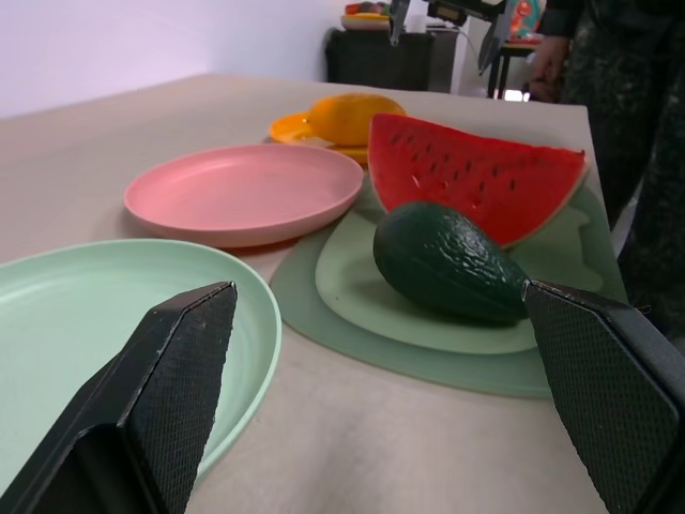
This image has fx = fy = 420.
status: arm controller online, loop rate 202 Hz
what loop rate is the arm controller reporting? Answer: It's reporting 202 Hz.
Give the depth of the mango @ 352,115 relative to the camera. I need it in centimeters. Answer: I'd say 45.9 cm.
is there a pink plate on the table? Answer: Yes, there's a pink plate on the table.
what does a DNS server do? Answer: It translates domain names into IP addresses.
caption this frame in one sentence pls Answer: A gripper's two black fingers are open over a light tabletop holding plates, a green mat and some fruit that looks like toys.
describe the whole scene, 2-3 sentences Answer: A light table holds plates and a green mat with fruit-like items on and around them, seen between two black textured gripper fingers. A person in dark patterned trousers stands at the right edge. Behind the table there's a pale wall, a dark boxy object and some other equipment.
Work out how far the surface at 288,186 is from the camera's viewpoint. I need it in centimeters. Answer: 37.7 cm, roughly.
